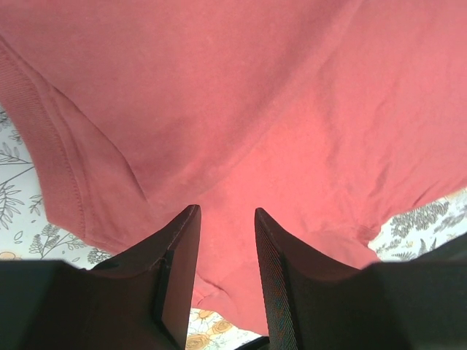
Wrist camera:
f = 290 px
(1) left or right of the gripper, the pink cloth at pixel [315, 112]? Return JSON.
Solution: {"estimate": "right"}
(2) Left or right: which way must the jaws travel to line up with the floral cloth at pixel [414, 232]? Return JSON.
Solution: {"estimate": "right"}
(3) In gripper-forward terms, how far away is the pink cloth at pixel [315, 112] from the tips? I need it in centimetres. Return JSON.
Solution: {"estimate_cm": 9.8}
